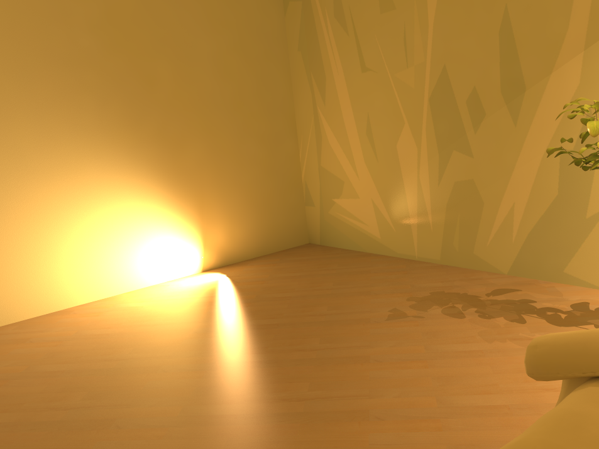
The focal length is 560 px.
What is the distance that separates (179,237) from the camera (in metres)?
3.46

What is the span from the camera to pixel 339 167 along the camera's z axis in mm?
3662

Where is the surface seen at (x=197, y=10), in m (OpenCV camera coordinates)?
(-0.62, -1.31, 3.42)

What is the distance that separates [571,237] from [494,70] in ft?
2.81

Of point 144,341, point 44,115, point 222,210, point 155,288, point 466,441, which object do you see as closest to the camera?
point 466,441

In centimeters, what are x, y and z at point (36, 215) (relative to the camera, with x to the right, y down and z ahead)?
(-139, -5, 295)

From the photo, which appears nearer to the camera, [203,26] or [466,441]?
[466,441]

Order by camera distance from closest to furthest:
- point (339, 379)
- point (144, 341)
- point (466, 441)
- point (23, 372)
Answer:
1. point (466, 441)
2. point (339, 379)
3. point (23, 372)
4. point (144, 341)

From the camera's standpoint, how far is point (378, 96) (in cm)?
328

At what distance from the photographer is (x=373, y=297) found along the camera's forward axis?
2.69 m

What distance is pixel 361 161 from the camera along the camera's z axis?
349cm

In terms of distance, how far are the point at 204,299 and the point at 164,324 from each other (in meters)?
0.36

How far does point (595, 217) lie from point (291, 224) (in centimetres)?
206

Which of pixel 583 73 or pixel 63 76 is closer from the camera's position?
pixel 583 73

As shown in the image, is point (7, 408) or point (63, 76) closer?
point (7, 408)

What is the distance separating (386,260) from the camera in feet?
11.0

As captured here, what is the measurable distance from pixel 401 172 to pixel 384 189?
0.18 metres

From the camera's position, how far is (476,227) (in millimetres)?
2906

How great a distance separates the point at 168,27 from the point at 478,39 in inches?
70.0

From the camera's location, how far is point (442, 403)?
5.40 feet

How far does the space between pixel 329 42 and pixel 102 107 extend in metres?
1.43

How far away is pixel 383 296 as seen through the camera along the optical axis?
2683 mm

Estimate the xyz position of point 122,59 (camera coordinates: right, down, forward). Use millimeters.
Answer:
(-1003, -932, 3168)
